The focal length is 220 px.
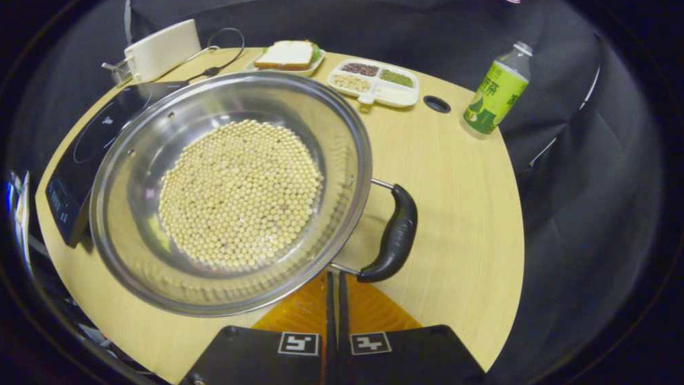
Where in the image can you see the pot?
[229, 194]

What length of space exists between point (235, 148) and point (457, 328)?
0.336 meters

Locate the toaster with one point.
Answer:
[162, 49]

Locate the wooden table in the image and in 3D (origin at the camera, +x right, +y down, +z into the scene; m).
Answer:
[460, 225], at (0.137, 0.043, 0.224)

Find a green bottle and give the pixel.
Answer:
[497, 92]

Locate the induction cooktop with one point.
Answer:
[91,143]

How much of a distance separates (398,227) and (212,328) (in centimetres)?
19.2

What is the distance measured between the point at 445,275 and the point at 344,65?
44.4 cm

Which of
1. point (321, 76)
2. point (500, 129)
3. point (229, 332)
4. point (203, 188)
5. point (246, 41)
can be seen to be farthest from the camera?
point (500, 129)

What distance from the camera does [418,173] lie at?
0.259 meters

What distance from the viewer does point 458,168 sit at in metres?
0.272

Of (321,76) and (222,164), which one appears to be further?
(321,76)

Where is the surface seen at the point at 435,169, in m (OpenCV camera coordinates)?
(0.121, -0.033, 0.265)

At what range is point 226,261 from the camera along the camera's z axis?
17.0 cm

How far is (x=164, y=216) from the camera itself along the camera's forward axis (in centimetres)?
18.1

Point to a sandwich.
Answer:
(286, 55)

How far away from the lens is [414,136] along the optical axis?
0.296 metres

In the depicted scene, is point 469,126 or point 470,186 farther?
point 469,126

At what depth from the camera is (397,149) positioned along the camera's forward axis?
0.278 meters

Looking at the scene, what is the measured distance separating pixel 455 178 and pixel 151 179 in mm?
384

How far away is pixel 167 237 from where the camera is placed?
17.0 centimetres

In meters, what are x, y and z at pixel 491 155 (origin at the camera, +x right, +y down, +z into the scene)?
(0.250, -0.068, 0.299)

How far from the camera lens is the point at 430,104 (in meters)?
0.352
